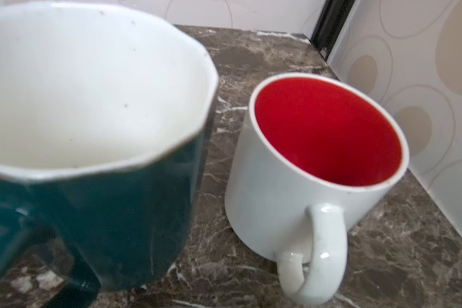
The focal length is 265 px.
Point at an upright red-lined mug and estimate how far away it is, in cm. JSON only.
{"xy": [307, 189], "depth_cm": 11.5}
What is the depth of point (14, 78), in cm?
9.1
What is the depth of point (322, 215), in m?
0.117
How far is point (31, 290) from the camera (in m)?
0.145
